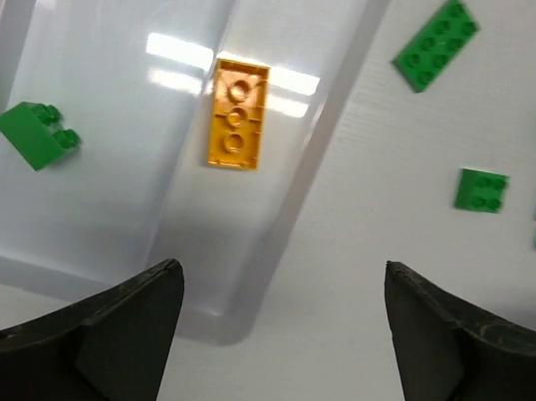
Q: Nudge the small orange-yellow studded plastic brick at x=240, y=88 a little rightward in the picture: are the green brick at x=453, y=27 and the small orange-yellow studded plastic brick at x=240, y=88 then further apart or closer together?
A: closer together
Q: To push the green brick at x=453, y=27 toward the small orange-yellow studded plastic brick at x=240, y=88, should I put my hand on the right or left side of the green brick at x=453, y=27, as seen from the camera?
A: right
